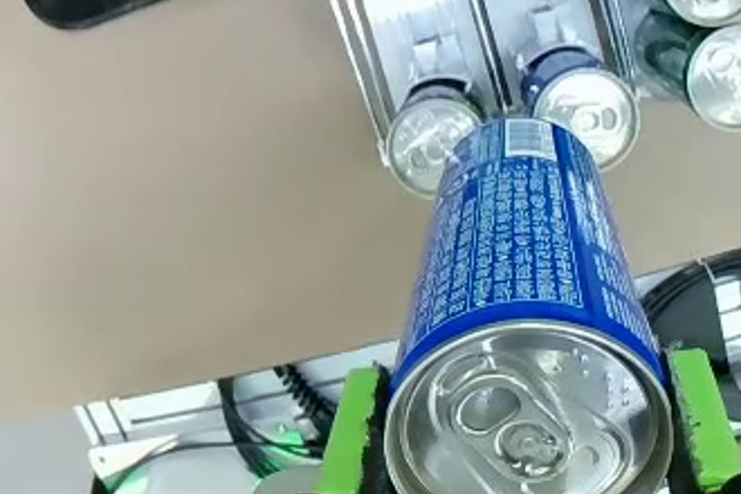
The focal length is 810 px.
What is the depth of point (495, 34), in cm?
50.7
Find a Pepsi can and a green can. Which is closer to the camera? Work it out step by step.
Pepsi can: at (528, 414), depth: about 14.3 cm
Green can: at (724, 70), depth: about 38.0 cm
Comparison: 14.3 < 38.0
Answer: Pepsi can
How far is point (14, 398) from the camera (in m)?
0.596
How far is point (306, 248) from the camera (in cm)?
55.7
